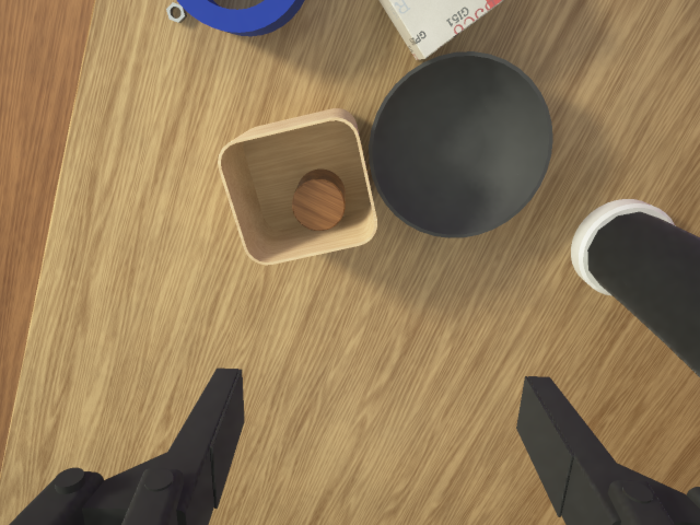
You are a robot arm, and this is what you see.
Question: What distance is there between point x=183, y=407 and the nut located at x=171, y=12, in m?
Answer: ~0.380 meters

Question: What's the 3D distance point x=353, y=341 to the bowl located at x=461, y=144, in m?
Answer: 0.217 meters or so.

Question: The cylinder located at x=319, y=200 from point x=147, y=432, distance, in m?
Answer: It's about 0.336 meters.

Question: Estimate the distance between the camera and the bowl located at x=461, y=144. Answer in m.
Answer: It's 0.447 meters away.

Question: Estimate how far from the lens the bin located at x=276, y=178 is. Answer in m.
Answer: Somewhere near 0.457 meters.

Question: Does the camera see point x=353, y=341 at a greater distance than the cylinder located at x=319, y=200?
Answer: yes

